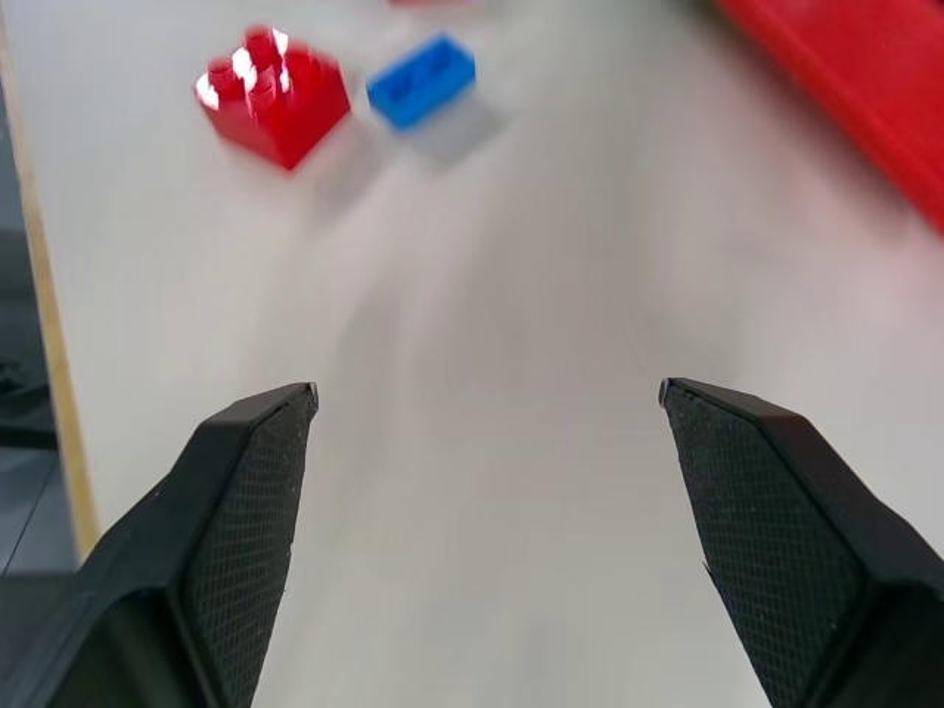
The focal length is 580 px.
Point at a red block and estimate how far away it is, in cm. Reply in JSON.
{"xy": [273, 96], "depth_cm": 16.8}
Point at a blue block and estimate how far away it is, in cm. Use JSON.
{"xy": [437, 73], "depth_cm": 18.4}
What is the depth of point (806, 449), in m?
0.070
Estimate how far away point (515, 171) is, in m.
0.185
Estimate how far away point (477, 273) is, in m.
0.172
